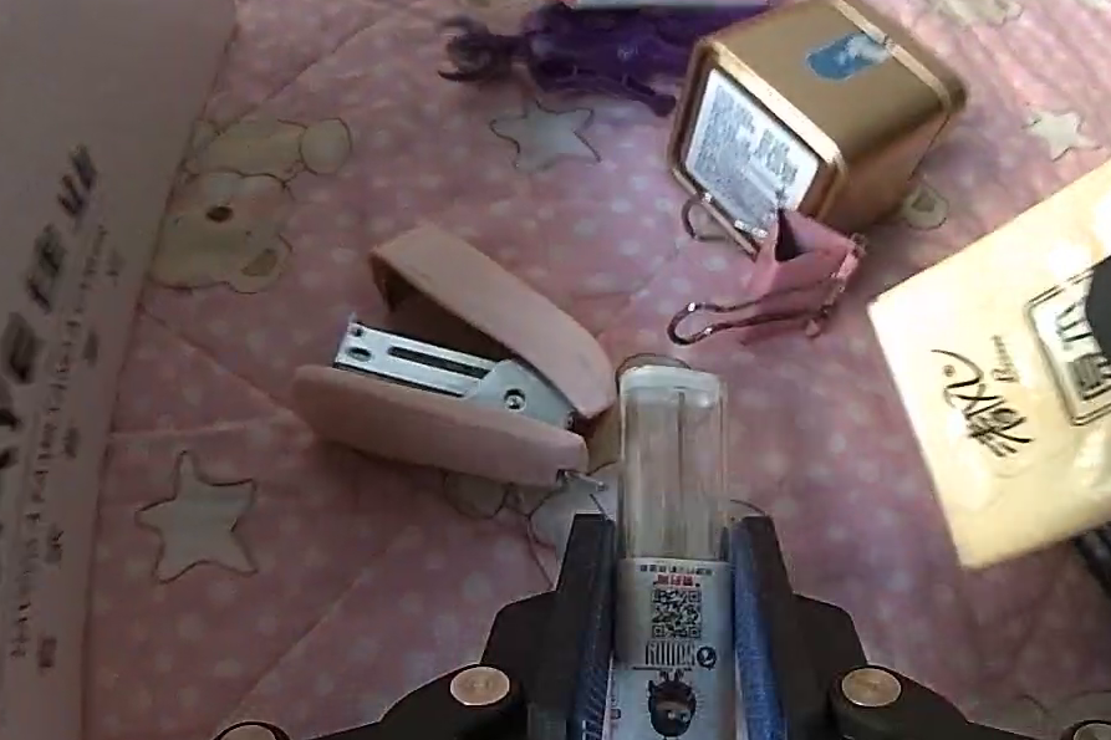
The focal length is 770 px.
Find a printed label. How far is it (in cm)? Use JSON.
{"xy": [740, 153], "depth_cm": 17.1}
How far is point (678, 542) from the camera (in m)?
0.116
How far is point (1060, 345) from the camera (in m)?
0.113
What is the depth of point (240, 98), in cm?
18.8
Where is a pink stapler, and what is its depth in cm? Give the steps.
Pixel: (478, 377)
Edges: (413, 462), (526, 285)
Apparent size = sqrt((526 - 413)^2 + (462 - 285)^2) = 210 px
Physical size: about 4.0 cm
Distance from the camera = focal length * physical size / apparent size = 770 * 4.0 / 210 = 14.7 cm
